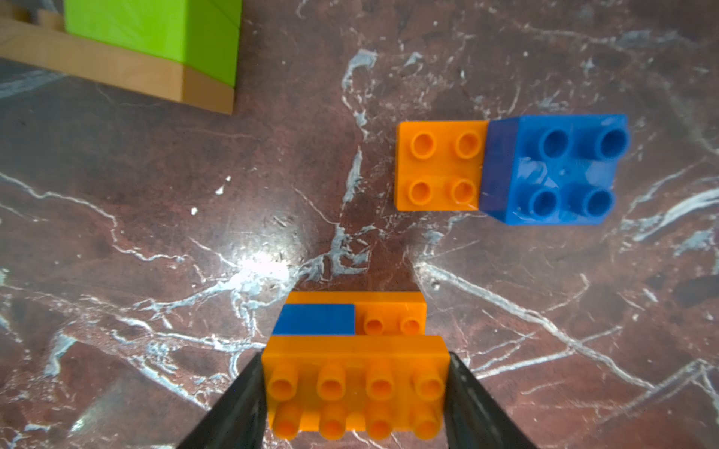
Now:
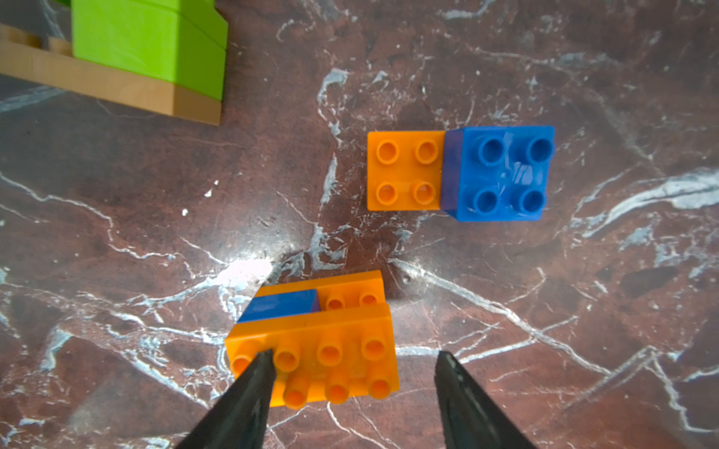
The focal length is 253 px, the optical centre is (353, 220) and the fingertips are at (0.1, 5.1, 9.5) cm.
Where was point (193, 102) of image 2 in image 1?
[203, 87]
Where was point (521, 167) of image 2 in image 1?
[584, 162]
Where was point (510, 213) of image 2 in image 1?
[570, 216]
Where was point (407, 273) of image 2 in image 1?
[436, 278]
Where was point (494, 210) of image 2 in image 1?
[553, 212]
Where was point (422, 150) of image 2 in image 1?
[463, 143]
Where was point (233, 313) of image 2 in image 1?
[246, 319]
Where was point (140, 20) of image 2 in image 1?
out of view
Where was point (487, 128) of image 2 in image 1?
[547, 118]
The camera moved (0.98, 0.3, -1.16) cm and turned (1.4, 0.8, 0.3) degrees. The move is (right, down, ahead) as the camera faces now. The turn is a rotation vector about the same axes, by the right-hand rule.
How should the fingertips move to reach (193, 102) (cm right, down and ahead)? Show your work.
Same point in image 1: (203, 87)
Lens distortion: small
Corrected for the turn = (203, 87) rotated by (-1.4, -0.8, -0.3) degrees = (199, 95)
Shift in y = 95 - 102 = -7 px, too small to triangulate
Depth ≈ 9.2 cm
Right of the camera ≈ -5.8 cm
Down from the camera ≈ -4.0 cm
From the fingertips = (right, down, depth) - fingertips = (-5.8, -4.0, 9.2) - (0.1, 5.1, 9.5) = (-5.9, -9.1, -0.3) cm
Between the fingers? no
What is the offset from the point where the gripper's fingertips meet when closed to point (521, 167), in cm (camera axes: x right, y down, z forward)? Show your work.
Same point in image 1: (584, 162)
Lens distortion: small
Corrected for the turn = (584, 162) rotated by (-1.4, -0.8, -0.3) degrees = (576, 168)
Shift in x = 576 - 521 = 55 px
Pixels from centre = 576 - 353 = 223 px
Depth = (focal length × move right - pixels from centre × move ahead) / shift = (253 × 0.98 - 223 × (-1.16)) / 55 = (247.94 - (-258.68)) / 55 = 506.62 / 55 = 9.2 cm
Right of the camera = (x - centre x) × depth / focal length = (521 - 353) × 9.2 / 253 = 6.1 cm
Down from the camera = (y - centre y) × depth / focal length = (167 - 220) × 9.2 / 253 = -1.9 cm
From the fingertips = (right, down, depth) - fingertips = (6.1, -1.9, 9.2) - (0.1, 5.1, 9.5) = (6.0, -7.0, -0.3) cm
Between the fingers? no
